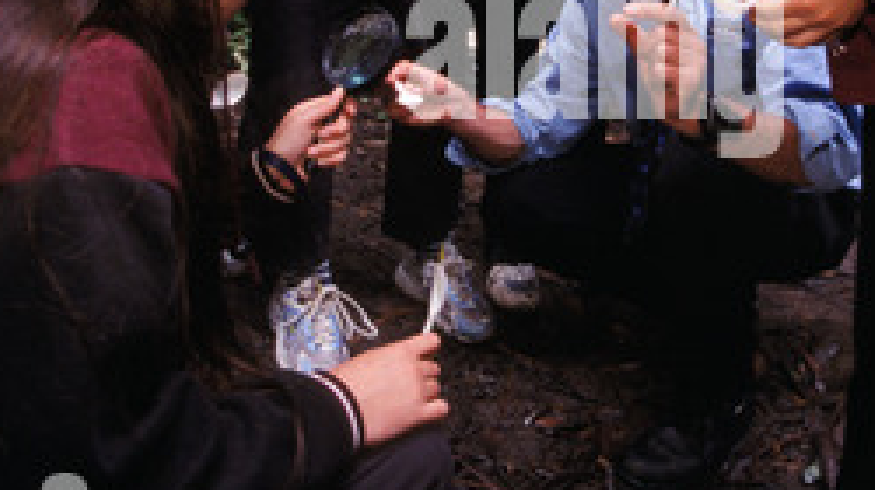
In this image, the depth of the sneaker with laces located at x=316, y=323 is roughly 5 ft.
In this image, the depth of the collared shirt is roughly 5 ft.
In this image, the depth of pixel x=533, y=442 is roughly 5 ft.
In this image, the depth of pixel x=533, y=313 is roughly 6 ft.
In this image, the depth of pixel x=740, y=89 is roughly 4 ft.
In this image, the depth of pixel x=243, y=446 is roughly 3 ft.
